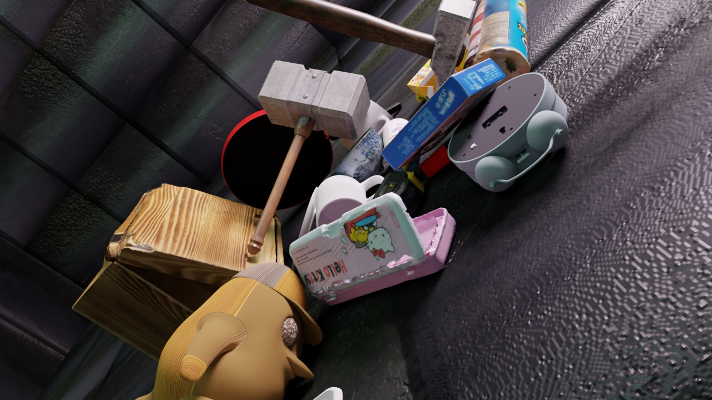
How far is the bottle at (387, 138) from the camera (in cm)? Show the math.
Edges: (405, 119), (385, 167)
Actual size ≈ 7.5 cm
Size in pixels = sqrt((405 - 385)^2 + (167 - 119)^2) = 52 px
Focal length ≈ 510 px
Depth = focal length * actual size / size in pixels = 510 * 7.5 / 52 = 73.6 cm
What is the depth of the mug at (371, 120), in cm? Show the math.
Edges: (382, 107), (348, 149)
Actual size ≈ 9.4 cm
Size in pixels = sqrt((382 - 348)^2 + (149 - 107)^2) = 54 px
Depth = focal length * actual size / size in pixels = 510 * 9.4 / 54 = 88.8 cm
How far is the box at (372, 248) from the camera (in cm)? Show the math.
Edges: (296, 271), (453, 219)
Actual size ≈ 18.1 cm
Size in pixels = sqrt((453 - 296)^2 + (271 - 219)^2) = 165 px
Depth = focal length * actual size / size in pixels = 510 * 18.1 / 165 = 55.9 cm
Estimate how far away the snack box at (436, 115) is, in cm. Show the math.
Edges: (388, 163), (494, 61)
Actual size ≈ 17.7 cm
Size in pixels = sqrt((494 - 388)^2 + (163 - 61)^2) = 147 px
Depth = focal length * actual size / size in pixels = 510 * 17.7 / 147 = 61.4 cm
